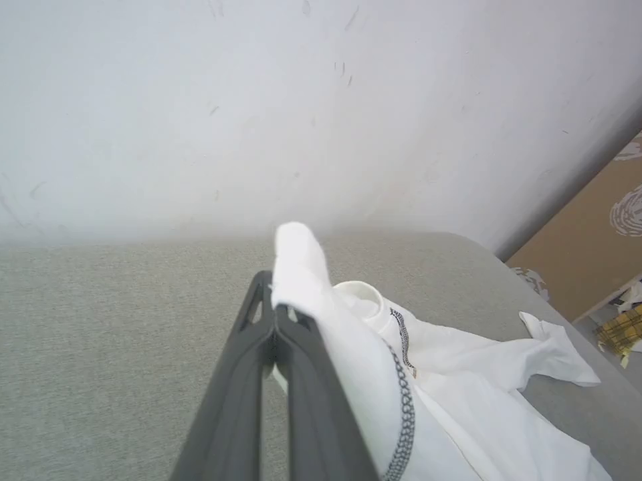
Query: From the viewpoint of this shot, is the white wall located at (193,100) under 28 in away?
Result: Yes
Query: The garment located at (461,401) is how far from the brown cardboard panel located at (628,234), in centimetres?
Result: 76.3 cm
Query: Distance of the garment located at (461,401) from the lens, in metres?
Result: 0.322 m
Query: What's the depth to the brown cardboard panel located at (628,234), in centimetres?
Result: 79.8 cm
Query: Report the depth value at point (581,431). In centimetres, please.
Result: 39.2 cm
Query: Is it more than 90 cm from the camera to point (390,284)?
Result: No
